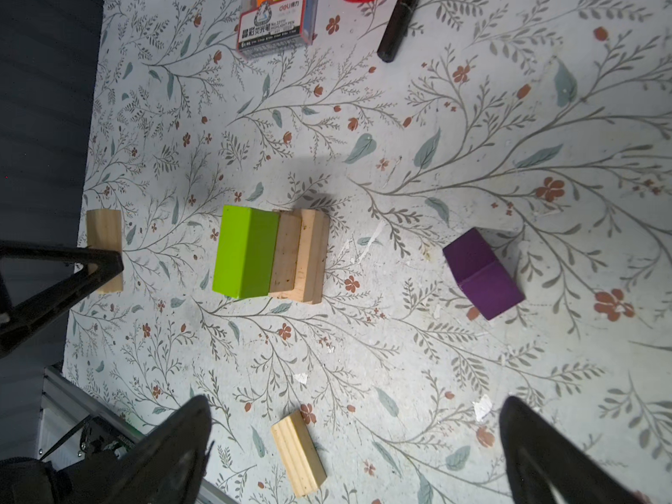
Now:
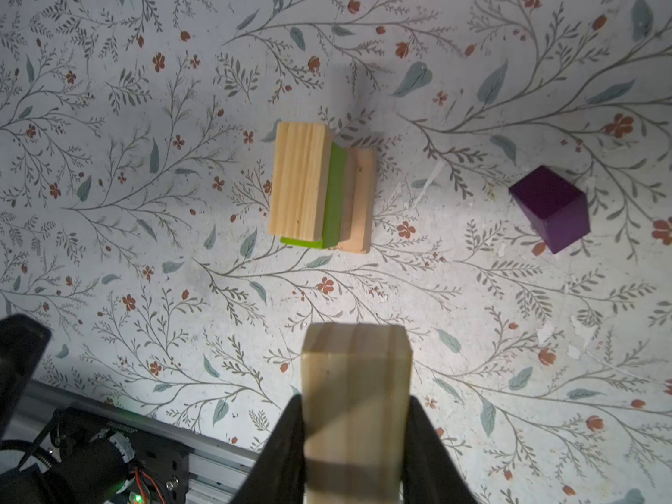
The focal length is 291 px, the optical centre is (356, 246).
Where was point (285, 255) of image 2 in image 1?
[256, 300]
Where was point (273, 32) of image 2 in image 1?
[261, 114]
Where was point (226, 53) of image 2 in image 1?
[229, 131]
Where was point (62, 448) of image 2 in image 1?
[85, 452]
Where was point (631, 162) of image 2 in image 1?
[565, 227]
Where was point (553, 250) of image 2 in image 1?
[487, 316]
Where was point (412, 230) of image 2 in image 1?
[357, 284]
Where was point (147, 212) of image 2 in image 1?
[166, 256]
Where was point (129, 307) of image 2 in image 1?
[146, 334]
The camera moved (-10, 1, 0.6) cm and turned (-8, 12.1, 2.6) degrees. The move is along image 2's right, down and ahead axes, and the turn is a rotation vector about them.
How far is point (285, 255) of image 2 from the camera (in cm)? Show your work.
Same point in image 1: (256, 300)
Lens distortion: small
Corrected for the turn = (256, 300) rotated by (8, -12.1, -2.6) degrees = (185, 268)
Shift in x = 185 - 285 = -100 px
Pixels from centre = 185 - 356 = -171 px
Depth = (focal length * move right - pixels from centre * move ahead) / shift = (291 * (-10) - (-171) * 0.6) / (-100) = (-2910 - (-102.6)) / (-100) = -2807.4 / (-100) = 28.1 cm
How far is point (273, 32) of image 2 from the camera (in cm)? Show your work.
Same point in image 1: (261, 114)
Lens distortion: small, but non-square pixels can throw off triangulation
Depth by eye ≈ 26.5 cm
